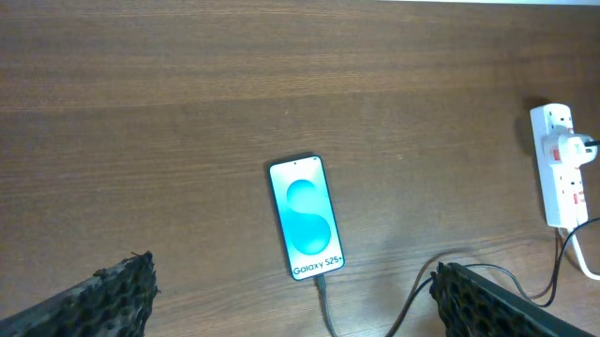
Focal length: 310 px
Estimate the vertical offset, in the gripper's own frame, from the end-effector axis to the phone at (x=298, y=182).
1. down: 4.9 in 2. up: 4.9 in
1
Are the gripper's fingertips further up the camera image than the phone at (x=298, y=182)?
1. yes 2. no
2
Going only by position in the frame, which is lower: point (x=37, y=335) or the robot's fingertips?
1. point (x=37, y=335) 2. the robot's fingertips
1
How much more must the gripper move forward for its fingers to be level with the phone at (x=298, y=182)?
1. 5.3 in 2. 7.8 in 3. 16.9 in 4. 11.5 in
4
